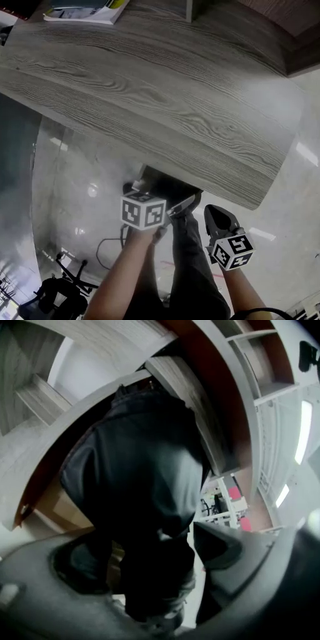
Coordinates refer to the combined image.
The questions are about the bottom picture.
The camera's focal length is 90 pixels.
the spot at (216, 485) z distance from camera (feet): 8.7
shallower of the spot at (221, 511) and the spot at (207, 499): spot at (221, 511)
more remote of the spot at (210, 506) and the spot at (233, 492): spot at (210, 506)
